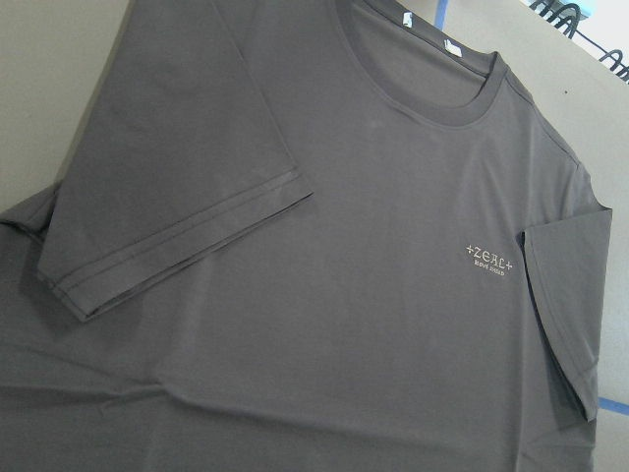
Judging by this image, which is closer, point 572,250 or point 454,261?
point 454,261

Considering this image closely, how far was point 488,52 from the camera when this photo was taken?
46.0 centimetres

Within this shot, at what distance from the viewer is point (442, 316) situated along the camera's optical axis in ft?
1.19

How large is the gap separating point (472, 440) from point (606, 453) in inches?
7.05

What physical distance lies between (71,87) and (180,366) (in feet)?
0.57

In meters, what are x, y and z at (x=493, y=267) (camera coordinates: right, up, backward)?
(0.157, -0.026, -0.402)

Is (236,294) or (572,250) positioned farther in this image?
(572,250)

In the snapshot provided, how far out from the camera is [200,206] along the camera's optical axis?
28.6cm

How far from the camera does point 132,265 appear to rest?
0.26m

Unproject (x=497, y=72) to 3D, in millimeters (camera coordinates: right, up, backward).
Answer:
(182, 166, -455)

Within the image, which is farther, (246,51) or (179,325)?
(246,51)

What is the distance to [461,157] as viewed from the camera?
1.342ft

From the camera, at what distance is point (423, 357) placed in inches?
13.59

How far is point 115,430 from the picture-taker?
0.790ft

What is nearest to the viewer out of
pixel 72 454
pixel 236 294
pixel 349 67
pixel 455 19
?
pixel 72 454

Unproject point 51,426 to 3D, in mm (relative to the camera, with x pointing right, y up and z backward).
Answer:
(-132, -94, -229)

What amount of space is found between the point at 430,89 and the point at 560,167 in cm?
17.9

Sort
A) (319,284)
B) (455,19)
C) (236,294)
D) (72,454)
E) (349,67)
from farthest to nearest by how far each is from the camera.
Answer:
1. (455,19)
2. (349,67)
3. (319,284)
4. (236,294)
5. (72,454)

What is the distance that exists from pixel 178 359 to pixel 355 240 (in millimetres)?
148

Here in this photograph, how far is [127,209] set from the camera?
0.866 ft

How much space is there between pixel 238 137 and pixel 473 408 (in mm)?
272

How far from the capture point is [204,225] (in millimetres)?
285

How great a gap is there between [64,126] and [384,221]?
0.735 feet
